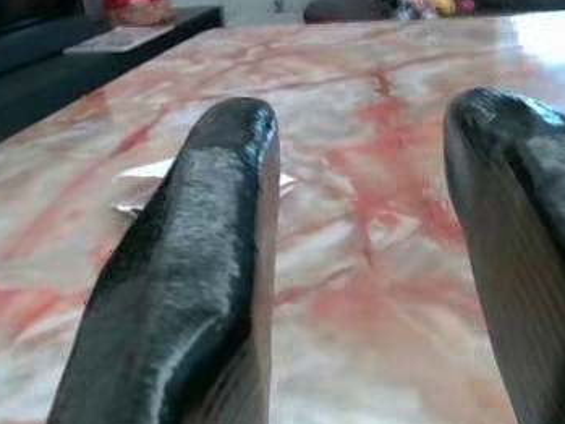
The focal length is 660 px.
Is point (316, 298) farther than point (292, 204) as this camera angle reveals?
No

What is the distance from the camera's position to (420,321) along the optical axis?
318 millimetres

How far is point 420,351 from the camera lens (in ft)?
0.98

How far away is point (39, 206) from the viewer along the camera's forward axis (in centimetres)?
49.4

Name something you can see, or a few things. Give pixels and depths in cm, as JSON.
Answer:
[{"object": "table", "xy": [423, 321], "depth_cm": 31.7}]

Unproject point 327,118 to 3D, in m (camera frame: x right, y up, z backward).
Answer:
(0.041, 0.085, -0.587)

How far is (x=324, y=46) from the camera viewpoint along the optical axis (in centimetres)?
83.8

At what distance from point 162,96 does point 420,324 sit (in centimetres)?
48.7

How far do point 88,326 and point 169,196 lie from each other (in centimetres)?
1.5

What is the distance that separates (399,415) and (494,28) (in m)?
0.69

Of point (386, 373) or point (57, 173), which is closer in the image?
point (386, 373)

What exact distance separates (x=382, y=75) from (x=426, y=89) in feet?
0.23

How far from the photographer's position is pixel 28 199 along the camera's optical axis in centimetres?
50.7

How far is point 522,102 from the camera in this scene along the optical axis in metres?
0.08

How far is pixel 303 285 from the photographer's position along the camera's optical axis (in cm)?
35.5

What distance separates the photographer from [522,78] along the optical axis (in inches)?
24.89

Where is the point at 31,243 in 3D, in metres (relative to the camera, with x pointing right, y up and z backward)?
(-0.167, -0.020, -0.441)
